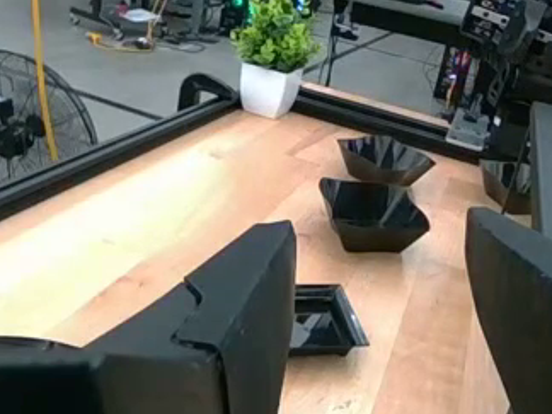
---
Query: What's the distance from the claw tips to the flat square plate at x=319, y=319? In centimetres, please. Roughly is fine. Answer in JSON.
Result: {"result_cm": 29}
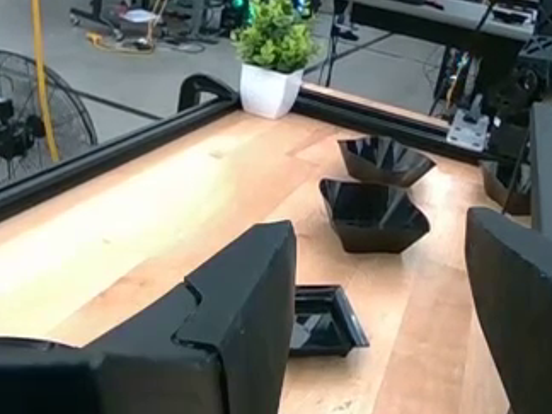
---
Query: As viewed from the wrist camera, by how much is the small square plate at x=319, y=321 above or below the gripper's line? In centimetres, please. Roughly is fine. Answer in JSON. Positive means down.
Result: {"down_cm": 19}
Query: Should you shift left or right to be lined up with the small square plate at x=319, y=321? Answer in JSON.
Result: {"result": "left"}
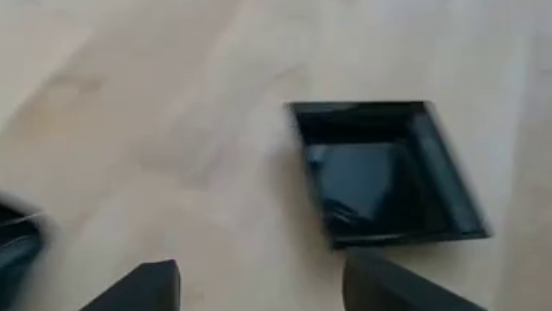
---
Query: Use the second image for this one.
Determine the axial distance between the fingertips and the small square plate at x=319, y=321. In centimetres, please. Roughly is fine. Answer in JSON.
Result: {"result_cm": 21}
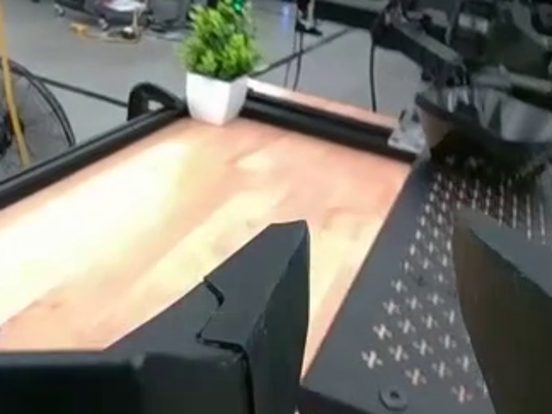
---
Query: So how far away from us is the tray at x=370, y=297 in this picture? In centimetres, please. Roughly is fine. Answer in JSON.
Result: {"result_cm": 23}
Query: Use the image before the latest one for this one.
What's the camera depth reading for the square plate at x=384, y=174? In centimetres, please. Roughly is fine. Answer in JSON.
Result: {"result_cm": 20}
